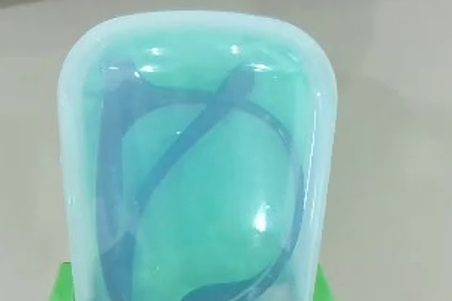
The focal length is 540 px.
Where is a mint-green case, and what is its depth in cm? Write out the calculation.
Location: (195, 129)
Opposite edges: (71, 249), (321, 246)
Apparent size = √((321 − 71)² + (249 − 246)²) = 250 px
True size ≈ 5.6 cm
Distance from the camera = focal length × true size ÷ apparent size = 540 × 5.6 ÷ 250 = 12.1 cm
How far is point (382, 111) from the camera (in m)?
0.31
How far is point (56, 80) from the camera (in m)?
0.28
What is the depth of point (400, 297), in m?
0.35
